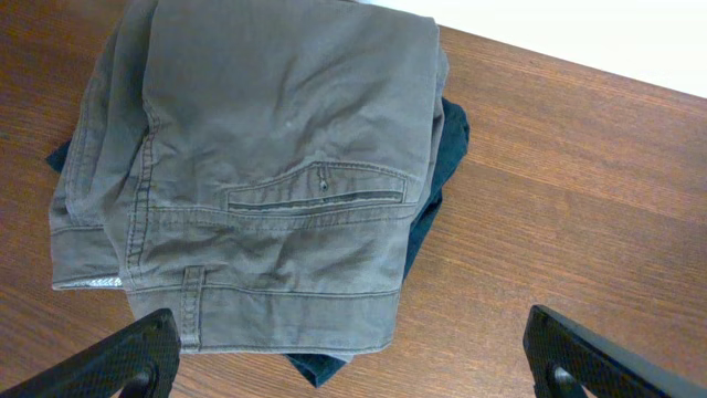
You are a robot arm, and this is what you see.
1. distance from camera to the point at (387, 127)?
24.1 centimeters
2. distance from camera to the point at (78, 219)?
23.8 centimeters
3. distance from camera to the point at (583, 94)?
38.0 centimeters
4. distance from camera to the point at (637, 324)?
32.4 centimeters
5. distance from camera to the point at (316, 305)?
23.2 centimeters
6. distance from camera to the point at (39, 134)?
32.9 centimeters
